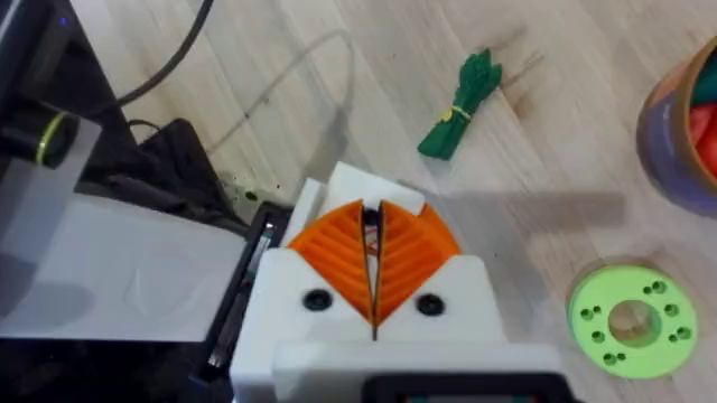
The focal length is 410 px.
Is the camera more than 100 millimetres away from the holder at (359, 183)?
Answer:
yes
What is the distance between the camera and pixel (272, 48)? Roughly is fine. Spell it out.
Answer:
four hundred twenty-two millimetres
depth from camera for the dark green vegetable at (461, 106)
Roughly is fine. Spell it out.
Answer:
three hundred fifty-four millimetres
